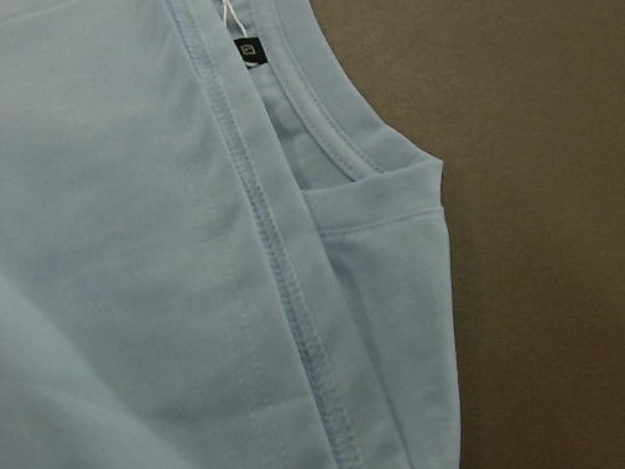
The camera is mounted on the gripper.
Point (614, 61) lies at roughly 20.9 cm from the camera.
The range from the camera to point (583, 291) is 17.5 cm.
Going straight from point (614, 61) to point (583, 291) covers 9.2 cm.
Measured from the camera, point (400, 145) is 20.6 cm away.
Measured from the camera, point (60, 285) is 20.2 cm away.
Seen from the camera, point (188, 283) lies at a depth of 19.5 cm.
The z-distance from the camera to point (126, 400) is 18.1 cm.
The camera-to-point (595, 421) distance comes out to 16.0 cm.
